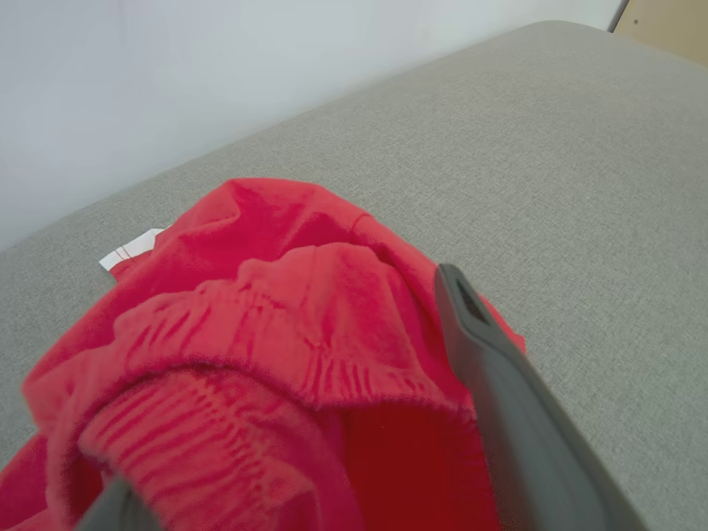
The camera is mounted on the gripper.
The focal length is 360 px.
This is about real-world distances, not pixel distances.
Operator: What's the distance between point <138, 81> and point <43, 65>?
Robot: 7.6cm.
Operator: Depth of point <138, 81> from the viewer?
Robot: 33.1cm.
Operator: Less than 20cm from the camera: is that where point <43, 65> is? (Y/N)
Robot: N.
